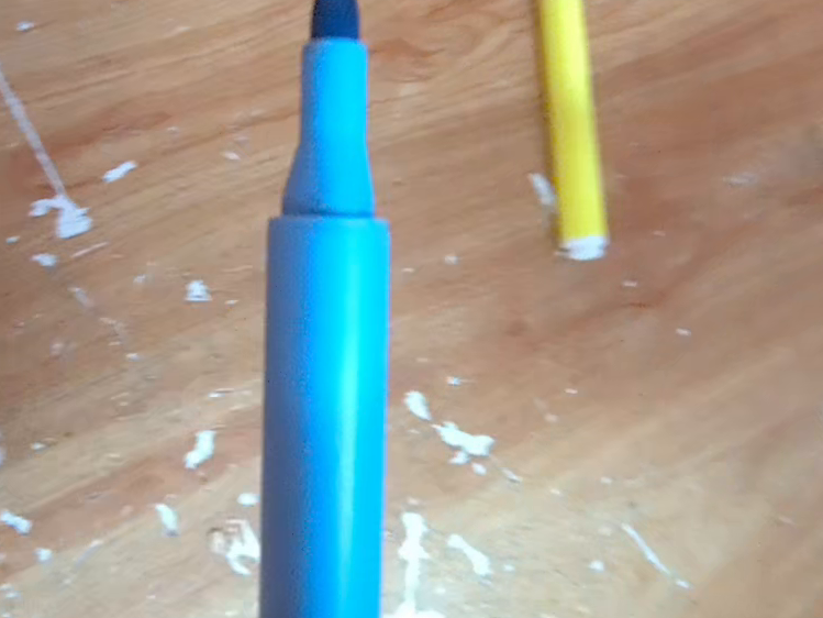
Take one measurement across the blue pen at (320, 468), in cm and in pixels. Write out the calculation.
Physical span ≈ 1.4 cm
Opposite edges: (263, 467), (384, 470)
Apparent span = √((384 - 263)² + (470 - 467)²) = 121 px
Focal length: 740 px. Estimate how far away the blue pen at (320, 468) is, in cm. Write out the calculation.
Depth = focal length · physical span / apparent span = 740 · 1.4 / 121 = 8.6 cm
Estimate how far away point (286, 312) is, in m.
0.085
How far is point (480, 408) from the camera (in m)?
0.251
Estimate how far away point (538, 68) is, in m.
0.288
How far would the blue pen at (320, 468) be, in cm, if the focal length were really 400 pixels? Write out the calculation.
Depth = focal length · physical span / apparent span = 400 · 1.4 / 121 = 4.6 cm
